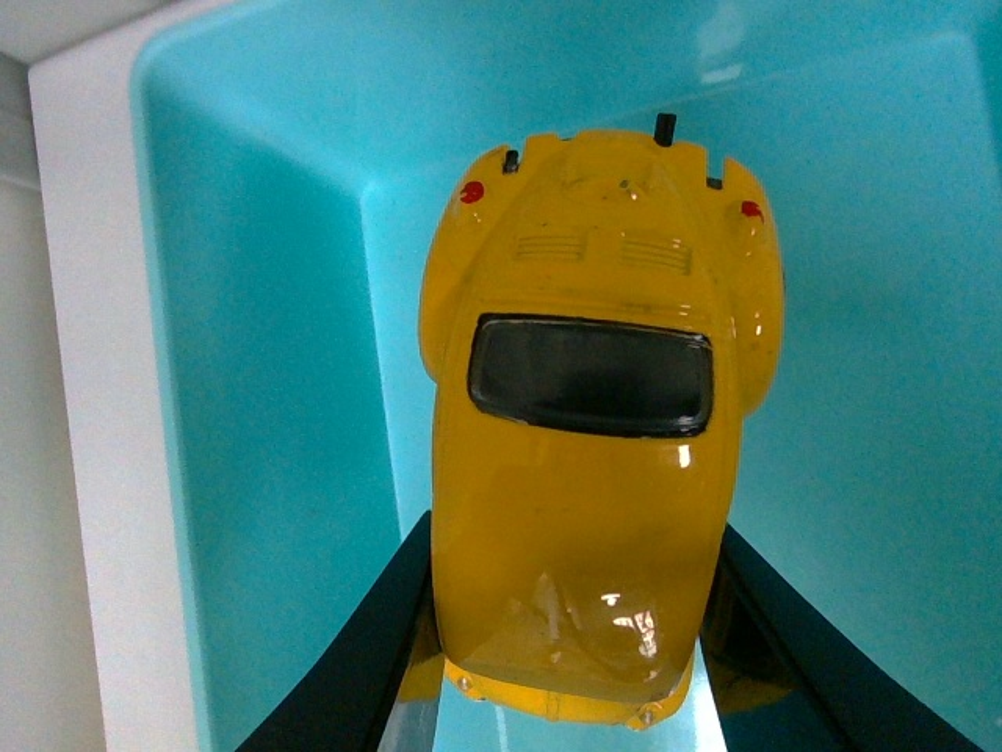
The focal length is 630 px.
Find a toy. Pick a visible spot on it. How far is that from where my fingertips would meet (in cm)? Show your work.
Where the fingertips would meet: at (555, 516), depth ≈ 10.2 cm
Toy: at (587, 439), depth ≈ 6.9 cm
Ahead = object depth − fingertip depth = 6.9 − 10.2 = -3.3 cm
Right of the fingertips ≈ 0.1 cm
Down from the fingertips ≈ -1.5 cm
Straight-line distance = √(ahead² + right² + down²) = √((-3.3)² + 0.1² + (-1.5)²) = 3.6 cm
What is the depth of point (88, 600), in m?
0.31
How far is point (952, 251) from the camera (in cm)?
19.2
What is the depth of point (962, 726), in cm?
18.9
